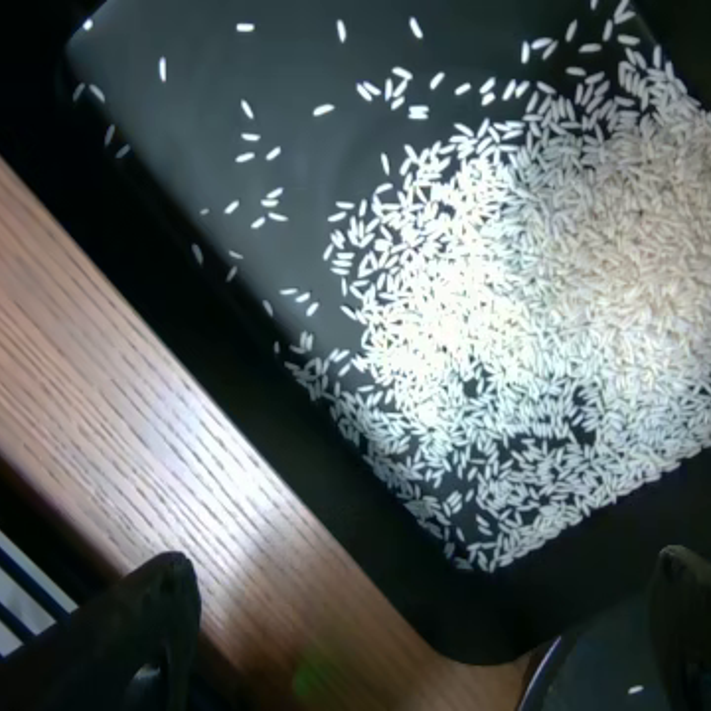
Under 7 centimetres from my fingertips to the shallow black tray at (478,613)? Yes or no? No.
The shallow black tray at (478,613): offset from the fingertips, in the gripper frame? 2.3 centimetres to the right, then 12.5 centimetres down, then 10.8 centimetres forward.
